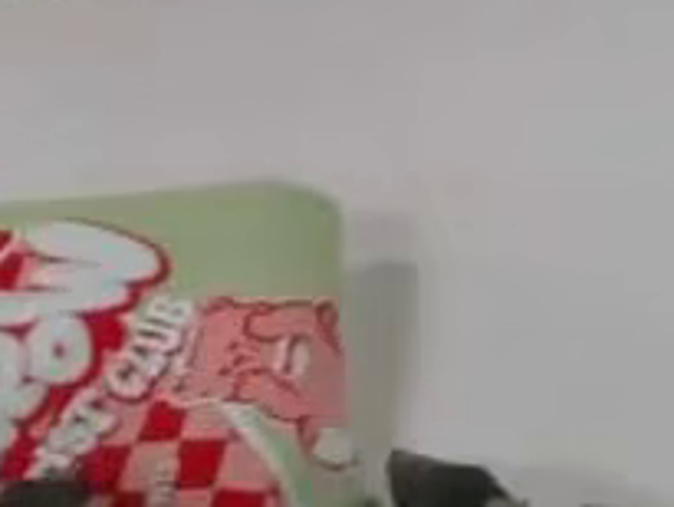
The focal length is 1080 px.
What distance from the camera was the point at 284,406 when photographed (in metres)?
0.259

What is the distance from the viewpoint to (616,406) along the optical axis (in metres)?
0.263

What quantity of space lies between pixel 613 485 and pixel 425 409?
0.048m

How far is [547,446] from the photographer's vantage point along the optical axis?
0.842 feet

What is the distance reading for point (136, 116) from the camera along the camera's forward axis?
0.424 metres

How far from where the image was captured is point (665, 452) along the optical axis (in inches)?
9.89

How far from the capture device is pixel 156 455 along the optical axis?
9.90 inches

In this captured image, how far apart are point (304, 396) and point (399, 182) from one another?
11.1cm

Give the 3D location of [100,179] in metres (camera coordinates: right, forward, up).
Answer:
(-0.088, 0.389, 0.027)

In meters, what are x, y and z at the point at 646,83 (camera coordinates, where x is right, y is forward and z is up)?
(0.103, 0.379, 0.058)

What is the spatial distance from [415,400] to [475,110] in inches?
5.55

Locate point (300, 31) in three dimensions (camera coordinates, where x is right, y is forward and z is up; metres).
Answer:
(-0.017, 0.459, 0.094)

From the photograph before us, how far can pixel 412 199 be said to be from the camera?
0.343m

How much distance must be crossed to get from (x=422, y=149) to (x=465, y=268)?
0.221 feet

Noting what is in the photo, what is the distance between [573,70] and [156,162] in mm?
153

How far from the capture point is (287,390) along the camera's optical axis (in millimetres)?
264

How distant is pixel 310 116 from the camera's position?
15.66 inches
